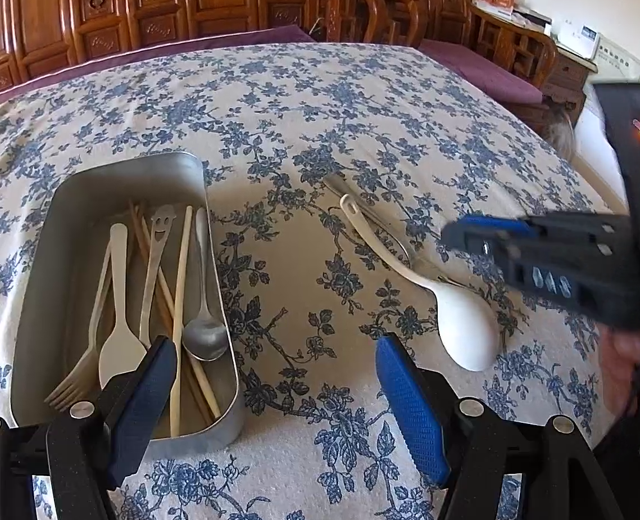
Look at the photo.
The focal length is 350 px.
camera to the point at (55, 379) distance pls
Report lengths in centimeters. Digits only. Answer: 15.4
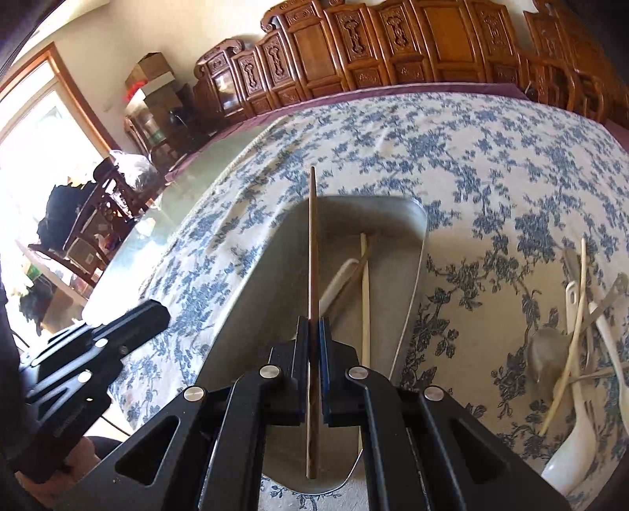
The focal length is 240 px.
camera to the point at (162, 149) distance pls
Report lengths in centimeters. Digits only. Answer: 131.9
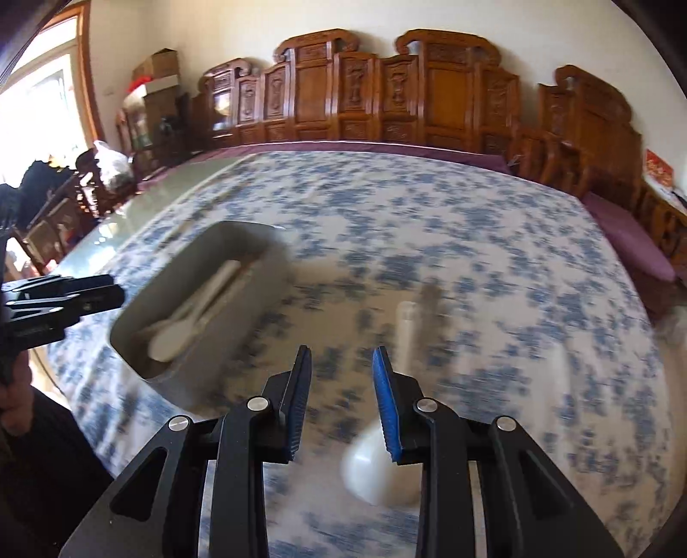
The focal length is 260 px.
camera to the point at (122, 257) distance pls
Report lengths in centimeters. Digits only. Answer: 38.6
